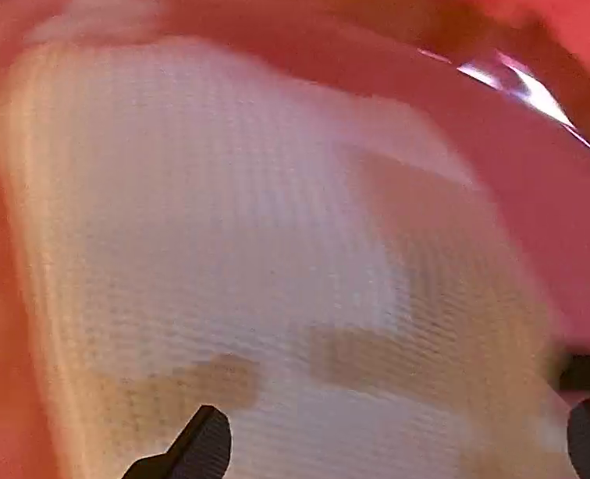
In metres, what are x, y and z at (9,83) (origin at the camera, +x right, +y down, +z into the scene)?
(-0.186, -0.098, 0.253)

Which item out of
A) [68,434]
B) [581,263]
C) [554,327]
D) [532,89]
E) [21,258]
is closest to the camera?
[68,434]

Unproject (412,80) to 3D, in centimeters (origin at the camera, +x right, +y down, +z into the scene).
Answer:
(9.9, -14.1, 39.5)

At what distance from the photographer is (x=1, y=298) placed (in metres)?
0.187

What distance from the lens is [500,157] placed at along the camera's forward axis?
377 millimetres

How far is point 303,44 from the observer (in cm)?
36.7

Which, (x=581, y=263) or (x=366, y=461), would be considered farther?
(x=581, y=263)

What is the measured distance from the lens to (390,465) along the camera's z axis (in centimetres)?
18.6

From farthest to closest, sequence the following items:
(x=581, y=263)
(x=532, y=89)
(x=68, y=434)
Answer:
(x=532, y=89) → (x=581, y=263) → (x=68, y=434)

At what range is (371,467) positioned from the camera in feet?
0.601

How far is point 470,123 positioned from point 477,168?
5.7 centimetres

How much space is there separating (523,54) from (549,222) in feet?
0.767

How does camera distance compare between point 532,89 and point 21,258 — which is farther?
point 532,89

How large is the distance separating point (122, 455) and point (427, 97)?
353 mm

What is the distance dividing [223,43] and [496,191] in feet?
0.786

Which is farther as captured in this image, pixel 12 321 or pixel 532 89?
pixel 532 89

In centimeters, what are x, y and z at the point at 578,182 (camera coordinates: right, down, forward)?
(27.7, -6.1, 40.9)

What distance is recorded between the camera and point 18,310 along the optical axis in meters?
0.187

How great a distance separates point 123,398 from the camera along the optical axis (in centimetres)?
16.4

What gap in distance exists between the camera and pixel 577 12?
1.248ft

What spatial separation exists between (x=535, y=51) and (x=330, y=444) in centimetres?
47.1

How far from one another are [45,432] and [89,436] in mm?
24

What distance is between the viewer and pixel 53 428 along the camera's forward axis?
16.5 cm
